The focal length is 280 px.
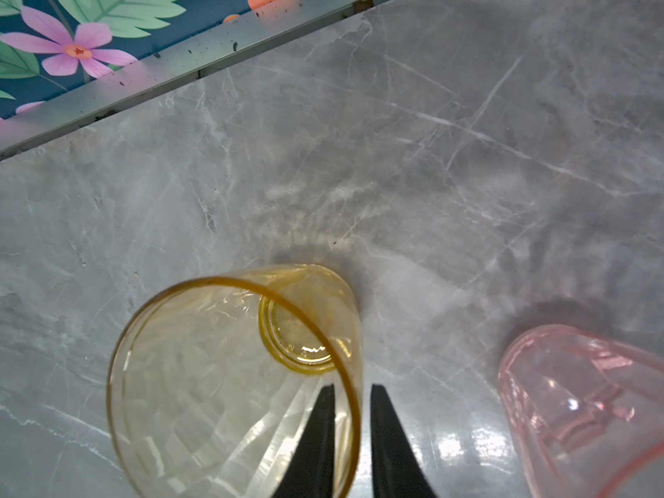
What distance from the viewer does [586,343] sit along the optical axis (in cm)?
14.4

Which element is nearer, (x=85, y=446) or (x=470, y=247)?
(x=470, y=247)

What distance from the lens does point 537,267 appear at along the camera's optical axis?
146 millimetres

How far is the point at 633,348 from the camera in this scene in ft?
0.458

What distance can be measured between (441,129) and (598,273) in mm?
111

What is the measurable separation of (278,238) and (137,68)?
161mm

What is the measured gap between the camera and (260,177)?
177mm

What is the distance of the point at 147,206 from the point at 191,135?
55mm

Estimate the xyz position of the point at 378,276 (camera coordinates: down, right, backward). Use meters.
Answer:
(0.015, 0.029, -0.166)

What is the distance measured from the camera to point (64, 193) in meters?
0.211

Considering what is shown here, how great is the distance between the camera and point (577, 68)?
0.437 feet

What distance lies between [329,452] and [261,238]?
0.127 m

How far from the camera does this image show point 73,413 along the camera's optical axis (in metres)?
0.227

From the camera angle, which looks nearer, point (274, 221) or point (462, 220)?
point (462, 220)

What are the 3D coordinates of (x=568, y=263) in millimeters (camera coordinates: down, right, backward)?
(7, 128, -143)

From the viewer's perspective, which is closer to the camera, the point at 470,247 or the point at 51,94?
the point at 470,247

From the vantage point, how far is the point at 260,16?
185mm

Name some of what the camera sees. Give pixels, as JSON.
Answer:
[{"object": "pink tumbler", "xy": [607, 414]}]
